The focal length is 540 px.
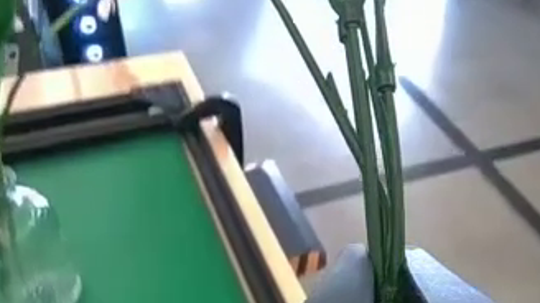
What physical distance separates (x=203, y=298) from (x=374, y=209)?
37.7 centimetres

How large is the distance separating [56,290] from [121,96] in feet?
0.968

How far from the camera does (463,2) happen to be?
3.014 meters

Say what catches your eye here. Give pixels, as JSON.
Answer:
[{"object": "stem", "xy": [392, 155]}]

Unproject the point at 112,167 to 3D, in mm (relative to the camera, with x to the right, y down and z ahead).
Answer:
(-163, 17, 593)

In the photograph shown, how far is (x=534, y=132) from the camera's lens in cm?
204.3

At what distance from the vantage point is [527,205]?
1720 millimetres

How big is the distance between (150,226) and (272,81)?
6.077ft

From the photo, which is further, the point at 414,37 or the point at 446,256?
the point at 414,37

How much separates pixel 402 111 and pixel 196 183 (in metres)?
1.719

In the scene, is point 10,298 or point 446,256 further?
point 446,256

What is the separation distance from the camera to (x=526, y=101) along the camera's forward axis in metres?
2.219

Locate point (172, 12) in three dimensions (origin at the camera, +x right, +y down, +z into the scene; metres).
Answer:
(-0.483, -0.705, 2.862)

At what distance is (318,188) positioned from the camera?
179.3cm

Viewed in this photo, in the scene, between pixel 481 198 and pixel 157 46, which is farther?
pixel 157 46

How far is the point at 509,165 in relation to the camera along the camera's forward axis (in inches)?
73.97

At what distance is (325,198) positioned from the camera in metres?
1.755

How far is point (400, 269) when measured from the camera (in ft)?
0.305
